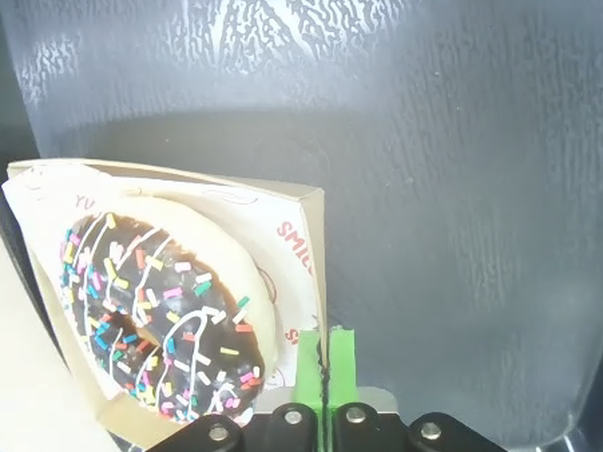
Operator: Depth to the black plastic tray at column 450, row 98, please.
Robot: 15 centimetres
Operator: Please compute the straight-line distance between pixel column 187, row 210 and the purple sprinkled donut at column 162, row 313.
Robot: 3 centimetres
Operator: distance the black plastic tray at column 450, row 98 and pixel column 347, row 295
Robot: 9 centimetres
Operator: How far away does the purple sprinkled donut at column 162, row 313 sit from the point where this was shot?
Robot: 14 centimetres
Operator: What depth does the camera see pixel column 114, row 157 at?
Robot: 19 centimetres
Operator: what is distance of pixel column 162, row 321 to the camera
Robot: 14 centimetres
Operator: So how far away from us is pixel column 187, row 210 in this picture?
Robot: 14 centimetres
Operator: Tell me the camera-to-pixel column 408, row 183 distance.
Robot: 17 centimetres
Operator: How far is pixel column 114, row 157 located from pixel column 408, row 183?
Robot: 12 centimetres
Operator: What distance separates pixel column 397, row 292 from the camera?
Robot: 19 centimetres
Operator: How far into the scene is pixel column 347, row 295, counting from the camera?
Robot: 20 centimetres
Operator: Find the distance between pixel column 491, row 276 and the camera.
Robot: 18 centimetres
